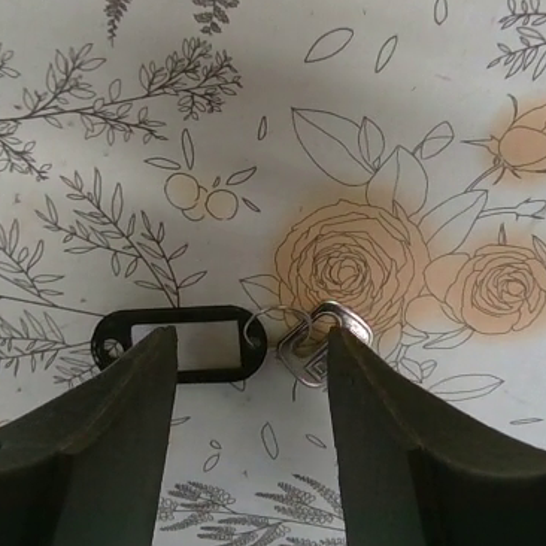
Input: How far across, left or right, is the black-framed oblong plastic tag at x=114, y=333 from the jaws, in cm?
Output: Estimate: 3.8 cm to the left.
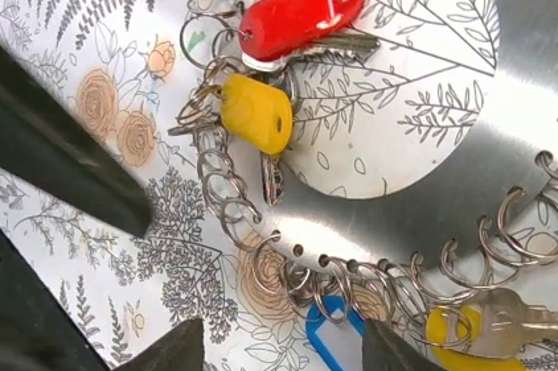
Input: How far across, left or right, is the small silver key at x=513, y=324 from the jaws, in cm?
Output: Estimate: 6.5 cm to the right.
